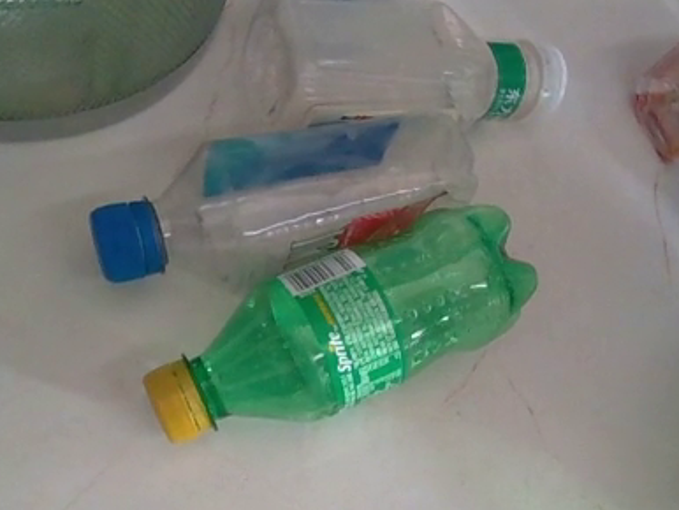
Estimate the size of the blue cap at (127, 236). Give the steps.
Actual span ≈ 2.9 cm
Edges: (119, 203), (138, 278)
Span in pixels = √((138 - 119)² + (278 - 203)²) = 77 px
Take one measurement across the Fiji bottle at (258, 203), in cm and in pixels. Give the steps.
Actual span ≈ 16.2 cm
Edges: (101, 262), (459, 130)
Span in pixels = √((459 - 101)² + (262 - 130)²) = 382 px
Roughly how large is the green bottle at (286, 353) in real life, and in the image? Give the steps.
Actual span ≈ 14.9 cm
Edges: (158, 412), (503, 254)
Span in pixels = √((503 - 158)² + (412 - 254)²) = 379 px
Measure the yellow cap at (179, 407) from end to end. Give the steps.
Actual span ≈ 2.9 cm
Edges: (162, 368), (194, 439)
Span in pixels = √((194 - 162)² + (439 - 368)²) = 78 px
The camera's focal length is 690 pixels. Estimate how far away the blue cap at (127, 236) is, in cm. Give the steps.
Depth = focal length · actual span / span in pixels = 690 · 2.9 / 77 = 26.0 cm
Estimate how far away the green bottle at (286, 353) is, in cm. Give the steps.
Depth = focal length · actual span / span in pixels = 690 · 14.9 / 379 = 27.1 cm
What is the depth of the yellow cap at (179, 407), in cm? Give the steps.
Depth = focal length · actual span / span in pixels = 690 · 2.9 / 78 = 25.7 cm
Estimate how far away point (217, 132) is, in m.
0.329
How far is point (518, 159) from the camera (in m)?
0.376
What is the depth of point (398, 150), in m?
0.292
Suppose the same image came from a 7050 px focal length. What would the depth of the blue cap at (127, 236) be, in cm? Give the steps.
Depth = focal length · actual span / span in pixels = 7050 · 2.9 / 77 = 265.5 cm
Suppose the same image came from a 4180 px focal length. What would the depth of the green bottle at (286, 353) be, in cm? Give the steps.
Depth = focal length · actual span / span in pixels = 4180 · 14.9 / 379 = 164.3 cm
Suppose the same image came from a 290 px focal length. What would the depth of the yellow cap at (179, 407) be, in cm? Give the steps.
Depth = focal length · actual span / span in pixels = 290 · 2.9 / 78 = 10.8 cm
